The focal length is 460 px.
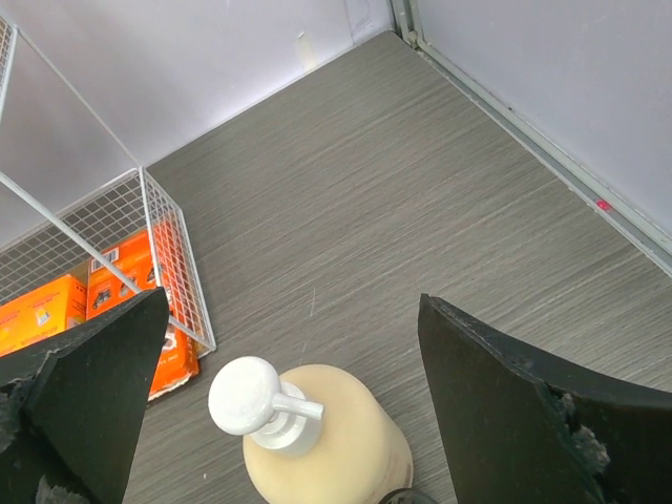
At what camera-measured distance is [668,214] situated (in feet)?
1.149

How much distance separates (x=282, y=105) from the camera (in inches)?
22.55

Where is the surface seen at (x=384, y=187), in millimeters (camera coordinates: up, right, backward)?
(63, 47, -452)

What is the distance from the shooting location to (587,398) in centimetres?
7.0

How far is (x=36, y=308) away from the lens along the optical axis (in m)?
0.427

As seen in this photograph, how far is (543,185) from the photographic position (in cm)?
40.2

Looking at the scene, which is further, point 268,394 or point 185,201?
point 185,201

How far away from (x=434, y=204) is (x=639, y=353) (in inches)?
7.54

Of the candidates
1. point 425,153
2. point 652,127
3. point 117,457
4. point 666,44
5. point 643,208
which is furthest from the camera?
point 425,153

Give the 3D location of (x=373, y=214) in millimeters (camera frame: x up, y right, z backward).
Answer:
(35, 34, -438)

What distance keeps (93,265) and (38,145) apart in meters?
0.206

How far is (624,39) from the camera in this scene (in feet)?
1.025

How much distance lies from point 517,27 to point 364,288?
0.859 ft

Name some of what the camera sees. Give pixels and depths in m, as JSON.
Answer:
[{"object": "cream pump bottle", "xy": [328, 446], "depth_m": 0.211}]

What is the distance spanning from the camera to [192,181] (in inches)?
21.55

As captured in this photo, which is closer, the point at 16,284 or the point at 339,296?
the point at 339,296

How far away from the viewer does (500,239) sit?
1.267 feet

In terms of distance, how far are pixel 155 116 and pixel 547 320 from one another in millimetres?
511
